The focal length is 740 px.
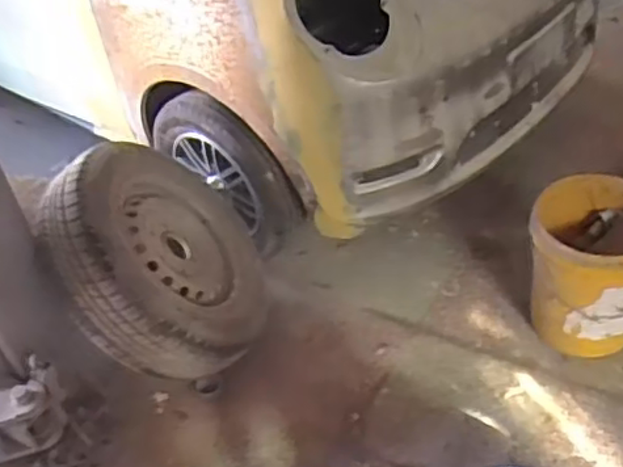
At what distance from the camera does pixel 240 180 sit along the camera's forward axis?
6.903 ft

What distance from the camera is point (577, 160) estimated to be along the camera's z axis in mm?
2508

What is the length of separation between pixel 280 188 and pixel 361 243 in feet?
1.13

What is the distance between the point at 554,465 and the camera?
1657mm

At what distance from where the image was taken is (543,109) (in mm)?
2272

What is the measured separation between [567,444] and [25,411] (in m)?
1.22

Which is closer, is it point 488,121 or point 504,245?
point 488,121

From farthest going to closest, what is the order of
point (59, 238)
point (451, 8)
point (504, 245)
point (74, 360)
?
point (504, 245) > point (74, 360) > point (451, 8) > point (59, 238)

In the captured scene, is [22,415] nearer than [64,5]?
Yes

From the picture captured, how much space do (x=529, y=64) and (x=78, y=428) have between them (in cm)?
156.1

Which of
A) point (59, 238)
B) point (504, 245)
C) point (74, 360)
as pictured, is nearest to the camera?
point (59, 238)

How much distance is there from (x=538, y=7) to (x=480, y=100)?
31.3 cm

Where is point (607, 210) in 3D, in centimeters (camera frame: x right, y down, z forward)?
(75.2, -5.8, 186.4)

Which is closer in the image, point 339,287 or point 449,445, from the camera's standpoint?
point 449,445

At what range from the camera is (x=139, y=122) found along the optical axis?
7.414 feet

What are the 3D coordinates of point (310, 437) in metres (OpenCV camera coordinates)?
(-0.003, 0.493, 1.797)

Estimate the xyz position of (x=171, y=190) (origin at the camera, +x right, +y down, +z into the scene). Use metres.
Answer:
(-0.374, -0.114, 2.003)

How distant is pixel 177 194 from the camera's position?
6.615 feet

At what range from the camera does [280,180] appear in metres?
2.04

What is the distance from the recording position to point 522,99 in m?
2.15

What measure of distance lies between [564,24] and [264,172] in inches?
38.80

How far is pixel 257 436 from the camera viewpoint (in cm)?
182.3

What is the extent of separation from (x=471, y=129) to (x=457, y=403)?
0.72m
